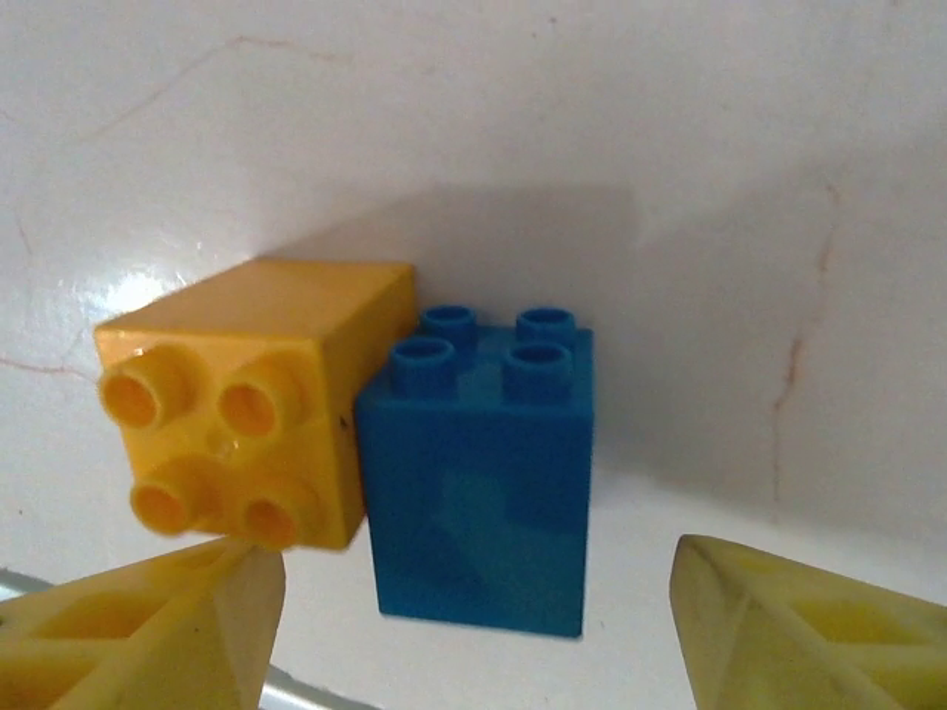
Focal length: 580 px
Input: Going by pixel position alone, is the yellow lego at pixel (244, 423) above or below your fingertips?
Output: Above.
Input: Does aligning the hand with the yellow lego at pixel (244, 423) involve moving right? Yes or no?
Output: No.
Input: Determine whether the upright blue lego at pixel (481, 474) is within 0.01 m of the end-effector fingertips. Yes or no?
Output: No.
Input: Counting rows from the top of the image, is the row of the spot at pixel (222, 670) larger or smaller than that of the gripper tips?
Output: Larger.
